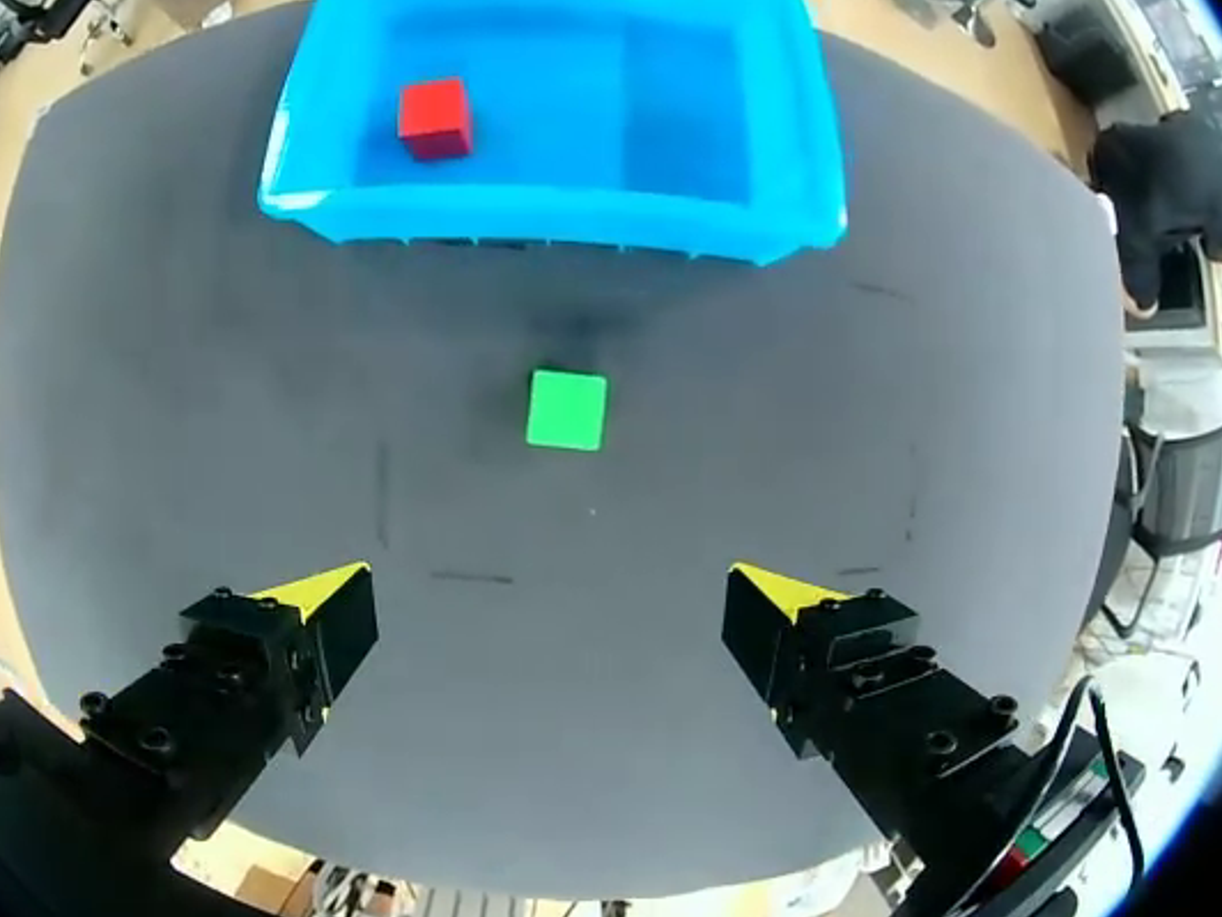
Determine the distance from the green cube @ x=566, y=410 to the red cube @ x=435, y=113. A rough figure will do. I'd say 6 inches.
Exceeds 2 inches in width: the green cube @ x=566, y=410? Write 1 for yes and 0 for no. 0
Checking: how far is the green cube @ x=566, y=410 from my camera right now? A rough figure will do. Approximately 8 inches.
